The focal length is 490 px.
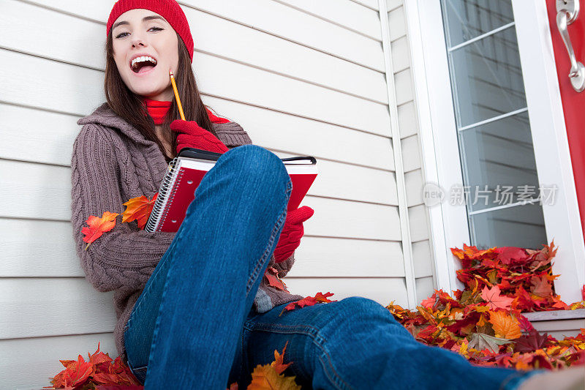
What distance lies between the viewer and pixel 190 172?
810 millimetres

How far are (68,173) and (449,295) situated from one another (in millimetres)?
1351

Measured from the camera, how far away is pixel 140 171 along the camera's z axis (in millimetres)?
1166

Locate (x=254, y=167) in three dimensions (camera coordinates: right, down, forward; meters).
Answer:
(-0.05, -0.04, 0.69)

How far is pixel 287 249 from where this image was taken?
115 cm

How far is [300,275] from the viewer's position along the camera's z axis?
1.65 metres

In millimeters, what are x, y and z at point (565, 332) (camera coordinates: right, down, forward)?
(788, 396, 1405)

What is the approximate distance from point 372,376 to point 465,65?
1.74 meters

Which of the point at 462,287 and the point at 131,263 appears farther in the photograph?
the point at 462,287

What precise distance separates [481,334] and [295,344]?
26.1 inches

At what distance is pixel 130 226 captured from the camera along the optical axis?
3.64 feet

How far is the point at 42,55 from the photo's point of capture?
1.30m

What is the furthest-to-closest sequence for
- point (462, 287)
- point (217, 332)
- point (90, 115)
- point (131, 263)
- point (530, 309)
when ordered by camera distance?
point (462, 287) > point (530, 309) > point (90, 115) > point (131, 263) > point (217, 332)

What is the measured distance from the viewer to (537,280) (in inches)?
63.4

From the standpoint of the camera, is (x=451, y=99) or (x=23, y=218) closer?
(x=23, y=218)

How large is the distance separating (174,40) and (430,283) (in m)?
1.29

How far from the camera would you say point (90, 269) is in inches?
39.3

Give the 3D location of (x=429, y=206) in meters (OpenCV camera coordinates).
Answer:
(0.55, 0.05, 1.95)

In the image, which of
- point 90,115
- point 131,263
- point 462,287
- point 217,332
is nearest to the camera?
point 217,332

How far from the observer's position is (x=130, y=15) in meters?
1.29

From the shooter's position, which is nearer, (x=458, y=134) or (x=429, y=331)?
(x=429, y=331)

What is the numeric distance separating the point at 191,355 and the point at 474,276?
1.46 meters

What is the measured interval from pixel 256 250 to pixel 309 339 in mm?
170
